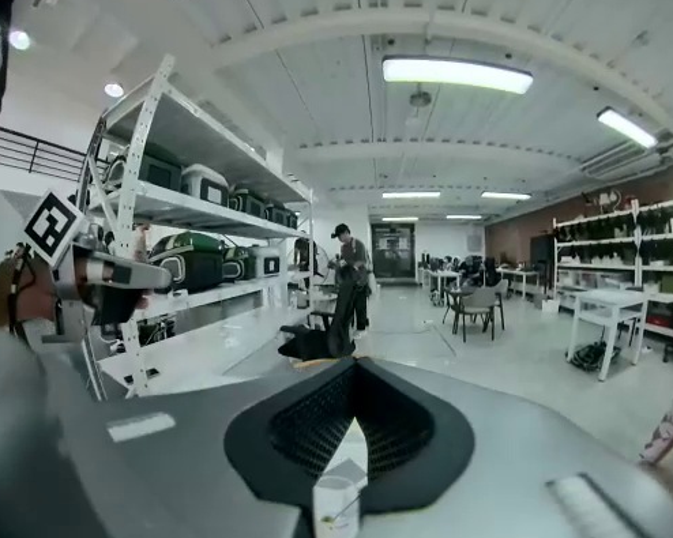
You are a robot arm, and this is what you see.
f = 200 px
Q: depth of pixel x=388, y=104
Roughly is fine. Tell me briefly.
A: Pixel x=388, y=104 appears at a camera distance of 1.8 metres.
Q: Find the distance between pixel x=410, y=172 and the camera. Roughly is fine. Tell me briefly.
A: Seen from the camera, pixel x=410, y=172 lies at a depth of 3.6 metres.
Q: What is the depth value of pixel x=399, y=358? Roughly is fine. Tell me briefly.
A: From the lens, pixel x=399, y=358 is about 2.2 metres away.
